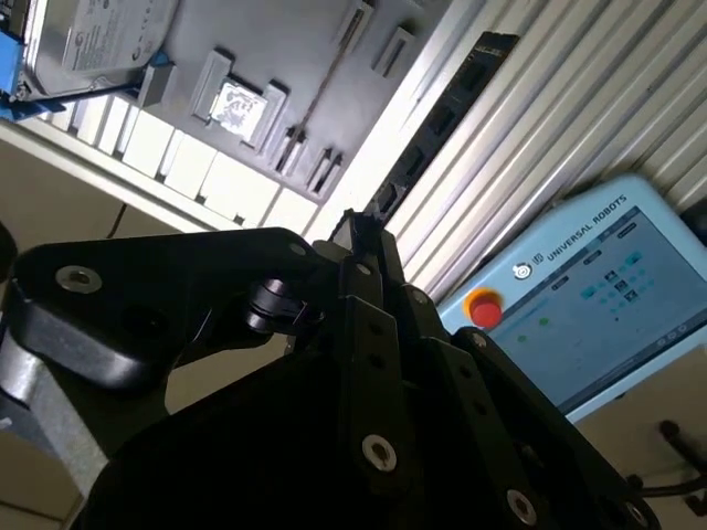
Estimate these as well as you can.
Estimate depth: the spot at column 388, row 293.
12.9 cm.
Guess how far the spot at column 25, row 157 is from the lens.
38.7 cm.
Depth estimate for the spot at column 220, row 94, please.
34.3 cm.
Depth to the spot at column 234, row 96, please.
34.3 cm.
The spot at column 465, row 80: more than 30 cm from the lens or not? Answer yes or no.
No.
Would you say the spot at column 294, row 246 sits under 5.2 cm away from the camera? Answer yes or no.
No.
